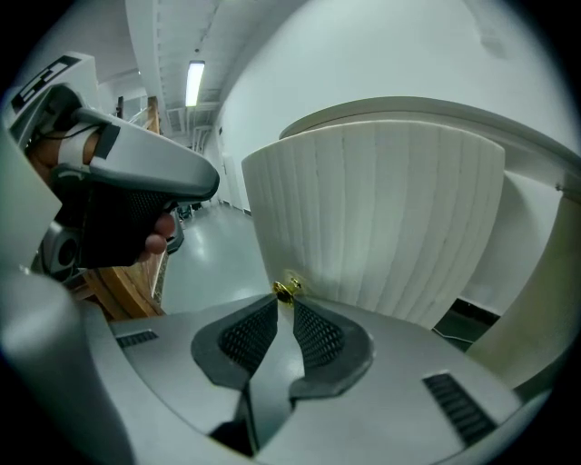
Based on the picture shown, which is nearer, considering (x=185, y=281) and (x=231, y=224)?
(x=185, y=281)

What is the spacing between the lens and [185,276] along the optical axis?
1105 mm

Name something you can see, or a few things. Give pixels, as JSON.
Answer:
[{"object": "small brass knob", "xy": [286, 291]}]

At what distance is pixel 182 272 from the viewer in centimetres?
116.1

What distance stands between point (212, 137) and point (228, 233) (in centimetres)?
298.1

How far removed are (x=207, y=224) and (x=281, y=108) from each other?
2325 millimetres

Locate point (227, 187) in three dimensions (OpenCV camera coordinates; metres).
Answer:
(-1.648, -1.078, 3.223)

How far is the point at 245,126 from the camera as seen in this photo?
5.205 feet

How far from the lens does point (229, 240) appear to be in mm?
1759

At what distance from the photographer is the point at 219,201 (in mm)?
4471

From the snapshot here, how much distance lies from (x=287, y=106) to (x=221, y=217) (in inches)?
96.34

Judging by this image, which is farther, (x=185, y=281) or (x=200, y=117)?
(x=200, y=117)

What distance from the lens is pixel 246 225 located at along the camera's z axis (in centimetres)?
216.4

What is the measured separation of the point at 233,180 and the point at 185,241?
154.5cm

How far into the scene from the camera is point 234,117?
68.67 inches

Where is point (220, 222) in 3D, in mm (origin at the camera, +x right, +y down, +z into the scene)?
(-1366, -130, 2426)

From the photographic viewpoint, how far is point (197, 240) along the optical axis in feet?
5.962

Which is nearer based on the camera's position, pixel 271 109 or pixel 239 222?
pixel 271 109
